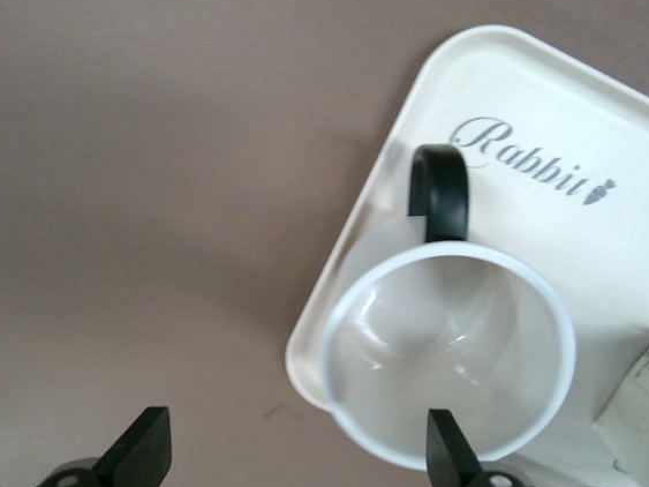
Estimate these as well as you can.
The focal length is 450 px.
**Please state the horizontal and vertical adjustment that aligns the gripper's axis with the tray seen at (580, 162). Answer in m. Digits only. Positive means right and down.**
+0.139, -0.108

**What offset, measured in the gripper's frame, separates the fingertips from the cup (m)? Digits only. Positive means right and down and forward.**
+0.075, -0.022, +0.089

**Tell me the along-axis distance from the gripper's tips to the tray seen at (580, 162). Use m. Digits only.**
0.070

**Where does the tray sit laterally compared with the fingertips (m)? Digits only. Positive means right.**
+0.139

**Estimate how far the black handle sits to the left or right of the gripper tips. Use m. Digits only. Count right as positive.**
+0.051

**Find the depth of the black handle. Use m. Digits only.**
0.161

